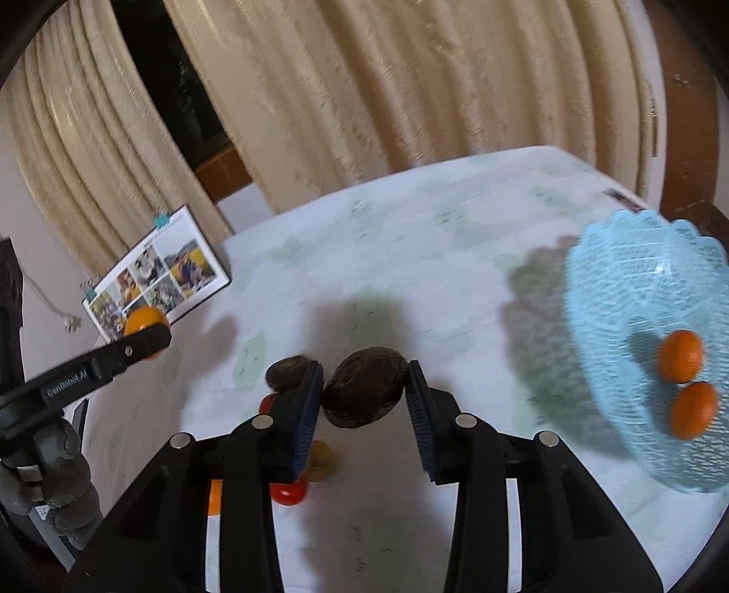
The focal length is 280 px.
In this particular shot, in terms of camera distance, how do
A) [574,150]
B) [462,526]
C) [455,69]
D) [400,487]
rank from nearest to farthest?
[462,526]
[400,487]
[455,69]
[574,150]

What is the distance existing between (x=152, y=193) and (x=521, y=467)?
830 mm

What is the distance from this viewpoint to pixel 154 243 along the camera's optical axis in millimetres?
351

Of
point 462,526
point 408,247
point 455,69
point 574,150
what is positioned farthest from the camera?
point 574,150

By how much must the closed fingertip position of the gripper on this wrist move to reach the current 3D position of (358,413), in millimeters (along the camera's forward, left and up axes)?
(-28, 2, -8)

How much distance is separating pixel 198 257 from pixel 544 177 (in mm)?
538

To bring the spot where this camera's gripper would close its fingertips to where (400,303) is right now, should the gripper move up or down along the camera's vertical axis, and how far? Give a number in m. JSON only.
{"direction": "up", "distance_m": 0.032}

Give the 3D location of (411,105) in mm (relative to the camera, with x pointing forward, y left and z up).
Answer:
(545, -118, 459)

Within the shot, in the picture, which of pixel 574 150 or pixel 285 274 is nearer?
pixel 285 274

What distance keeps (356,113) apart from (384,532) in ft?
2.427

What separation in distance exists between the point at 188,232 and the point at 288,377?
314 millimetres

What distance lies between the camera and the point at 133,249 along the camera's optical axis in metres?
0.341

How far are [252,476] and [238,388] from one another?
221 millimetres

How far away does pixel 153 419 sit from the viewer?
0.253 metres

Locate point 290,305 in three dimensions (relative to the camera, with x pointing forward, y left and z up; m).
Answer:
(0.309, 0.080, -0.008)

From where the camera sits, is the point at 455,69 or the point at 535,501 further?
the point at 455,69

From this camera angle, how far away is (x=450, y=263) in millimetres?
266

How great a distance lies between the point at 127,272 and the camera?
1.139ft

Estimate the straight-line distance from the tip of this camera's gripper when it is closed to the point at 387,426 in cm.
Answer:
6.4

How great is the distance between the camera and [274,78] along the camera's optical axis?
17.39 inches

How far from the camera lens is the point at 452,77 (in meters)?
0.448

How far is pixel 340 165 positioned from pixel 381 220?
0.289m

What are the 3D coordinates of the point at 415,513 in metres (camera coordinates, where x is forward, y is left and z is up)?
(0.130, -0.032, -0.129)

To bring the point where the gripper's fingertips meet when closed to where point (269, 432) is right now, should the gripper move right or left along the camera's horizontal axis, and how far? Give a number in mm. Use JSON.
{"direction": "left", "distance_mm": 27}

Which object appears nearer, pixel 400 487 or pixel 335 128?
pixel 400 487

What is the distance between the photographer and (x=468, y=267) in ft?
0.834

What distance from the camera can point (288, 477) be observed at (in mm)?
63
